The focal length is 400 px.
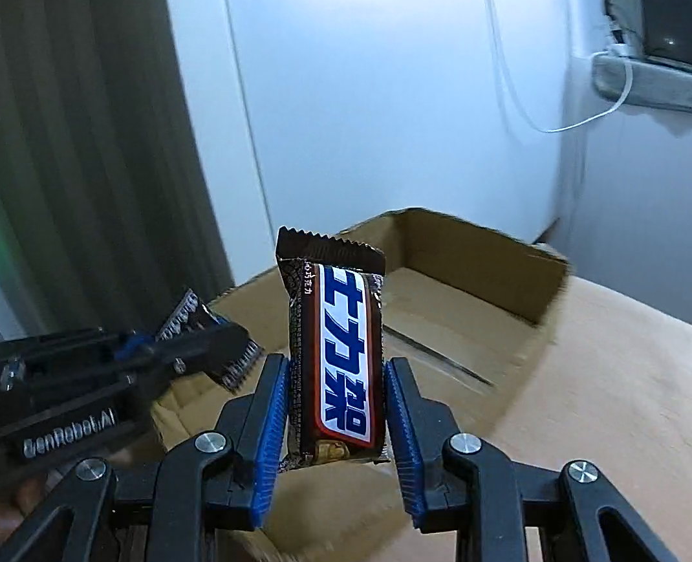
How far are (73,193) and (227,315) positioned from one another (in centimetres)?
18.6

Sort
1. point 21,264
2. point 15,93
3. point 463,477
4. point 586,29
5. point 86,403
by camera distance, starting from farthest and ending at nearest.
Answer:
point 586,29, point 21,264, point 15,93, point 86,403, point 463,477

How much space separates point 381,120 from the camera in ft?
1.026

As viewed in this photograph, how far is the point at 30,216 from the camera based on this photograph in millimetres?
261

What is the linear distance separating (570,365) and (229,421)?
0.251 meters

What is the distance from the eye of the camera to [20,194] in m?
0.248

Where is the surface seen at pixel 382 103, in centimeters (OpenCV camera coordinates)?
(3.1, -14.6, 30.5)

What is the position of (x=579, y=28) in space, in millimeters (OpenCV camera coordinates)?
(434, -454, 529)

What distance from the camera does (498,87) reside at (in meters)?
0.417

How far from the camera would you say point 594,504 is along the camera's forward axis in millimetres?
55

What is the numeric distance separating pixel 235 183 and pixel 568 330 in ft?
0.872

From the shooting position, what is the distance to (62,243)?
29.0cm

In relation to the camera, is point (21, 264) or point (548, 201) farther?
point (548, 201)

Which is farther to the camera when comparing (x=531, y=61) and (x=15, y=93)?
(x=531, y=61)

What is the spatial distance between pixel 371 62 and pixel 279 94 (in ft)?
0.304

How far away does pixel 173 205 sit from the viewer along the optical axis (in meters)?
0.327

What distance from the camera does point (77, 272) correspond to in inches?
12.16
